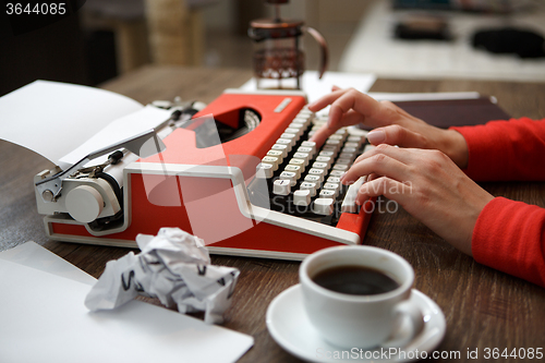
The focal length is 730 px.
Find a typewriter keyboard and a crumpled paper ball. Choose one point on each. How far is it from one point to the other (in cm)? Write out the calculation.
Typewriter keyboard: at (312, 170), depth ~ 79.8 cm
Crumpled paper ball: at (167, 276), depth ~ 63.6 cm
Offset across the image ~ 16.4 cm
Depth offset = 79.8 - 63.6 = 16.2 cm
Straight-line distance = sqrt(offset across the image**2 + depth offset**2) = sqrt(16.4**2 + 16.2**2) = 23.1 cm
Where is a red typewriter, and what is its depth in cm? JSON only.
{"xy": [221, 184], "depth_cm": 71.5}
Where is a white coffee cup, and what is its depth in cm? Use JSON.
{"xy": [360, 309], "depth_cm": 55.2}
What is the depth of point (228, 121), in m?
0.938
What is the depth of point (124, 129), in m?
0.822
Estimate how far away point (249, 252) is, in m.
0.728
